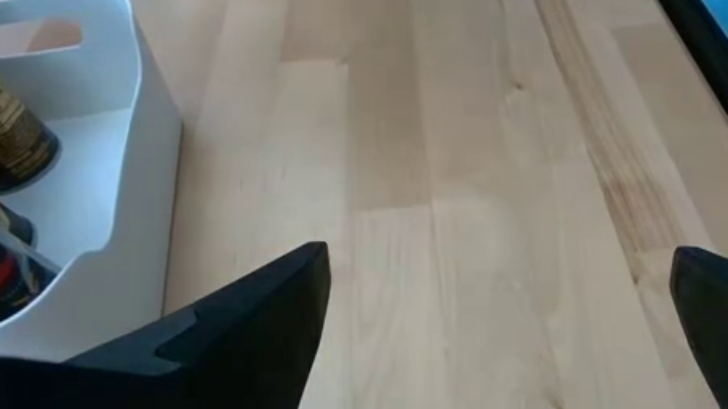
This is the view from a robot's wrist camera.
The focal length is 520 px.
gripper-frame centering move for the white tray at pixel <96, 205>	left 20.1 centimeters, down 5.5 centimeters
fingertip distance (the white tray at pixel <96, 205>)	26.6 centimeters
